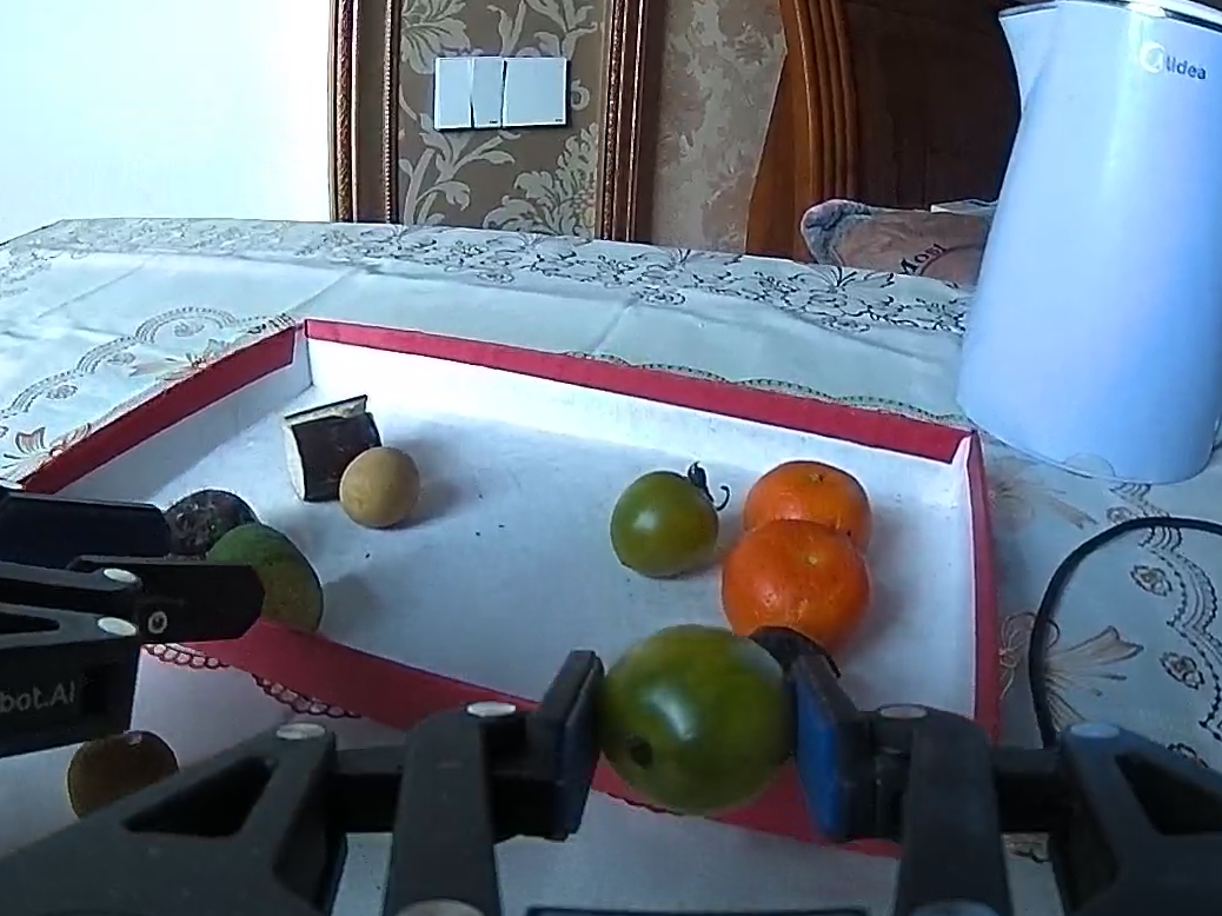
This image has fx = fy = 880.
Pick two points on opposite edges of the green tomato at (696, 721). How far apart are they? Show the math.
Real size: about 3.0 cm
Edges: (690, 625), (702, 816)
Size in the image = sqrt((702 - 690)^2 + (816 - 625)^2) = 191 px
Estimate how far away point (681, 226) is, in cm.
131.0
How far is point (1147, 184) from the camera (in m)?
0.353
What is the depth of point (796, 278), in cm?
65.0
